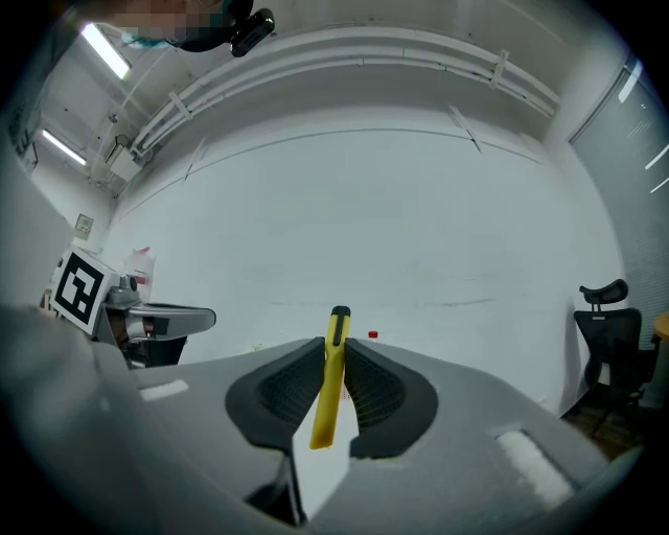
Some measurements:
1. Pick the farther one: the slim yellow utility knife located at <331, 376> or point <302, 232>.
Point <302, 232>.
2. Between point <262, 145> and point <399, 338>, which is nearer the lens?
Point <399, 338>.
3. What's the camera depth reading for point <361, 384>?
82 mm.
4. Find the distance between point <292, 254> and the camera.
691 mm.
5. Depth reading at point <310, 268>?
662 mm.
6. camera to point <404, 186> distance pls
691 mm.
